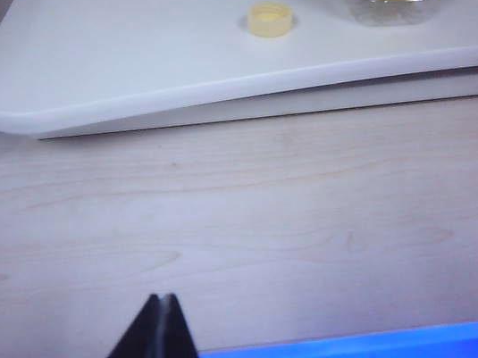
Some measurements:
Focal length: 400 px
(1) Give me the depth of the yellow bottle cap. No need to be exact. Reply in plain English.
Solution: 30cm, roughly.
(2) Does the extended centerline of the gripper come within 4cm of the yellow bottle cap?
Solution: No.
